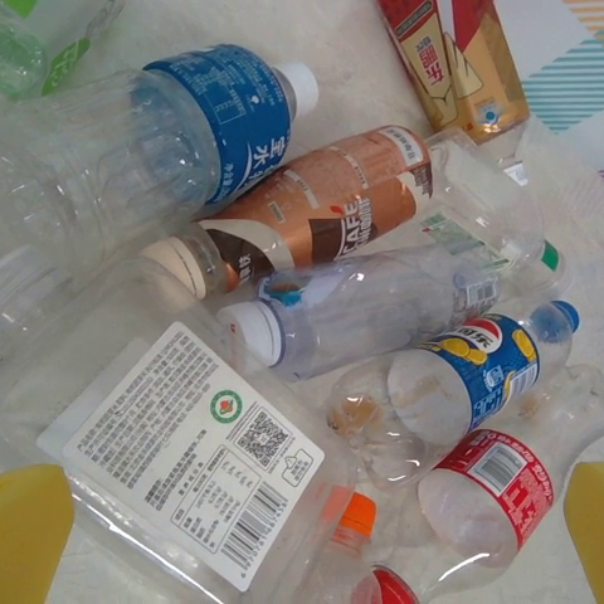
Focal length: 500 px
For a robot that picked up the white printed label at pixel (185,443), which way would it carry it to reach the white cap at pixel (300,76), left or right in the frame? right
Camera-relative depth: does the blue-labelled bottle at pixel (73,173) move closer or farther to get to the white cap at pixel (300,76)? farther
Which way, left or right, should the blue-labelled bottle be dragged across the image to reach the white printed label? right
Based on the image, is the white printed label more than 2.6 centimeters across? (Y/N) Y
